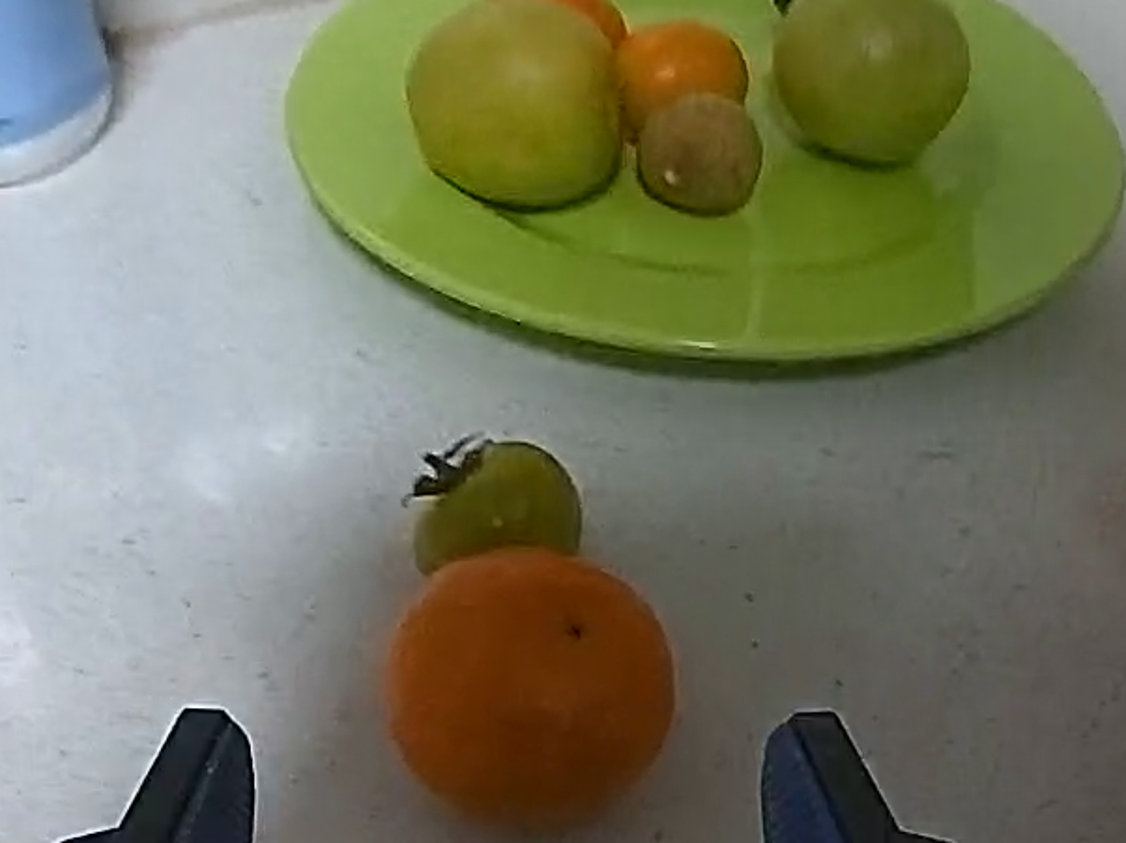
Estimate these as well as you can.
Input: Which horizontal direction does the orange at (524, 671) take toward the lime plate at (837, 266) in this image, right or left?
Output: right
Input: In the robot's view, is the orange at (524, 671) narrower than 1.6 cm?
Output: no
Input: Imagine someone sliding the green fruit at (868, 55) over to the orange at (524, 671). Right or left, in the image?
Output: left
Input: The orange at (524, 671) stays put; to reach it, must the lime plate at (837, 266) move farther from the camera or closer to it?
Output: closer
